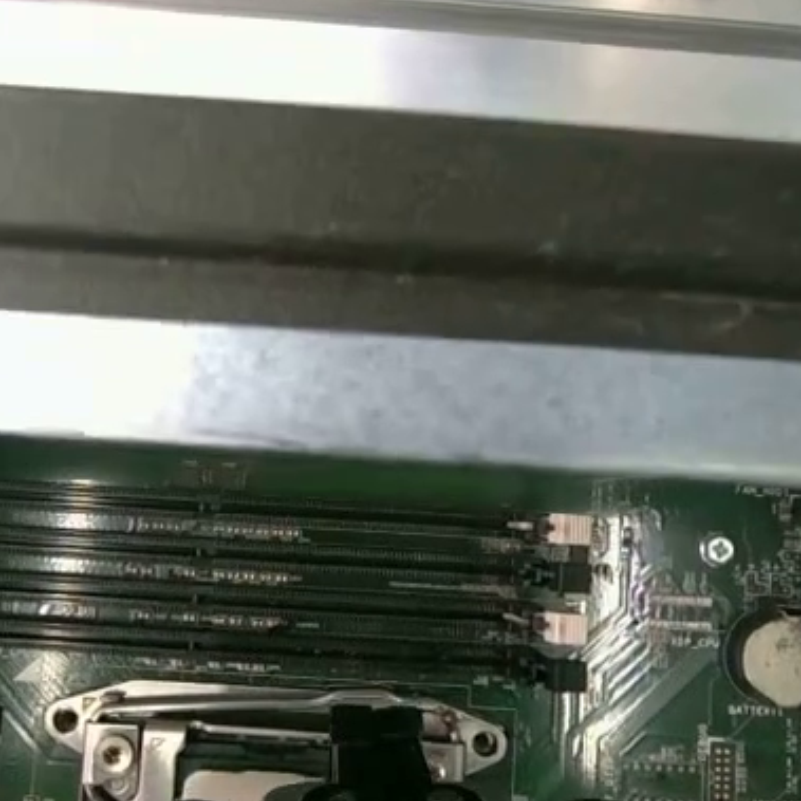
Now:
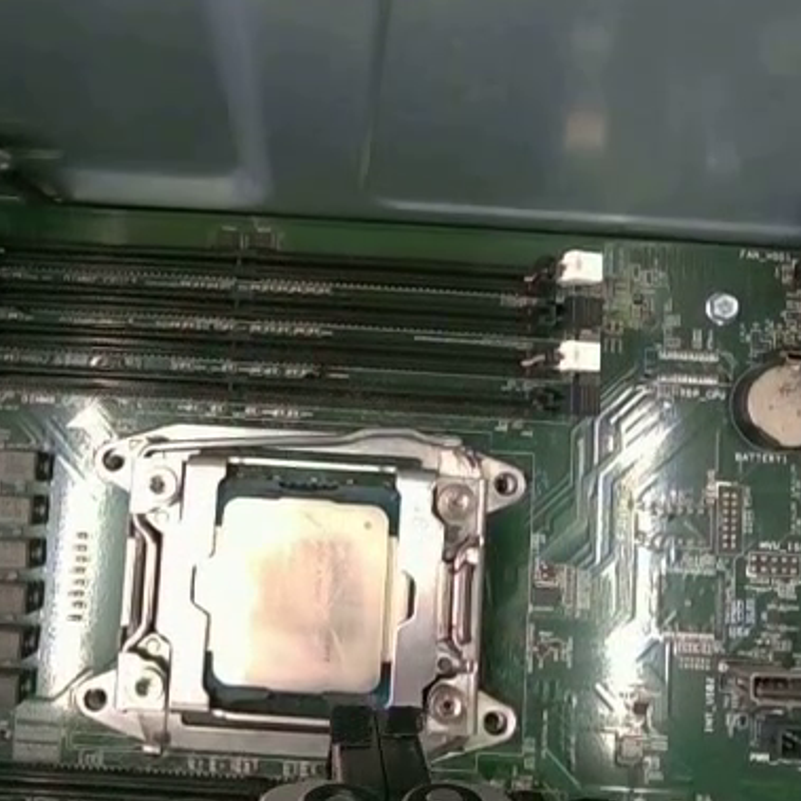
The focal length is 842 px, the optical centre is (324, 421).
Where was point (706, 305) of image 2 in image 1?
[700, 547]
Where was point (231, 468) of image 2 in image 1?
[191, 732]
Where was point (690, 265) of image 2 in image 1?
[683, 501]
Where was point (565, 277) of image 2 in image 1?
[552, 539]
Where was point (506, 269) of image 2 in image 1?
[488, 515]
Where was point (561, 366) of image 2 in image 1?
[545, 635]
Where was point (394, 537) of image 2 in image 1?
out of view
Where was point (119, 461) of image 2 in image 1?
[71, 721]
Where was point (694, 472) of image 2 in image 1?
[685, 726]
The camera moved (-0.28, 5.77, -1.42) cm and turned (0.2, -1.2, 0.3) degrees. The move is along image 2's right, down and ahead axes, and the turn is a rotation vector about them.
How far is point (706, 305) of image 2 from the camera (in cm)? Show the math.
In image 1: (700, 547)
Lens distortion: small
With the camera's turn undone = (700, 547) rotated by (-0.2, 1.2, -0.3) degrees = (722, 549)
Parallax in y = 549 − 305 = 244 px
Pixels from centre = 549 − 421 = 128 px
Depth = (focal length × move down − pixels from centre × move ahead) / parallax = (842 × 5.77 − 128 × (-1.42)) / 244 = (4858.34 − (-181.76)) / 244 = 5040.1 / 244 = 20.7 cm
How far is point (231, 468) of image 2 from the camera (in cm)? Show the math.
In image 1: (191, 732)
Lens distortion: small
With the camera's turn undone = (191, 732) rotated by (-0.2, 1.2, -0.3) degrees = (210, 735)
Parallax in y = 735 − 468 = 267 px
Pixels from centre = 735 − 421 = 314 px
Depth = (focal length × move down − pixels from centre × move ahead) / parallax = (842 × 5.77 − 314 × (-1.42)) / 267 = (4858.34 − (-445.88)) / 267 = 5304.22 / 267 = 19.9 cm
